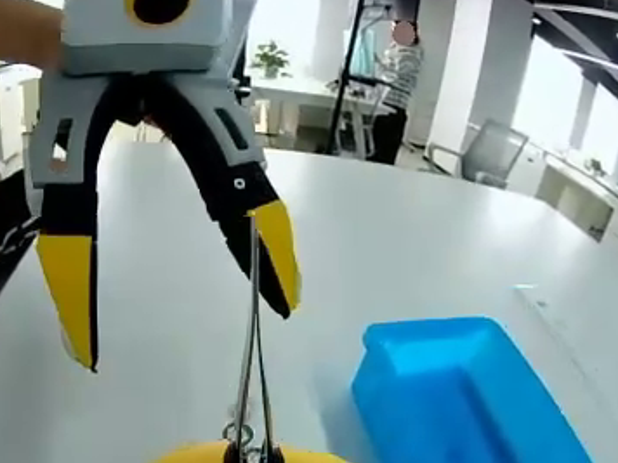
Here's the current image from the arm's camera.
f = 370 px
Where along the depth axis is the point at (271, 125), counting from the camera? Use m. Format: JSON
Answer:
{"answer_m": 3.673}
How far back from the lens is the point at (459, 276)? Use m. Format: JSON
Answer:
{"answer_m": 0.416}
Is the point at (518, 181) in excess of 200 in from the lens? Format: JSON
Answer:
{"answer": false}
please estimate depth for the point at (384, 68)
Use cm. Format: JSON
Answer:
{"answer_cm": 182.6}
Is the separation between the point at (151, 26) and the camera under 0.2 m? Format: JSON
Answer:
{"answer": true}
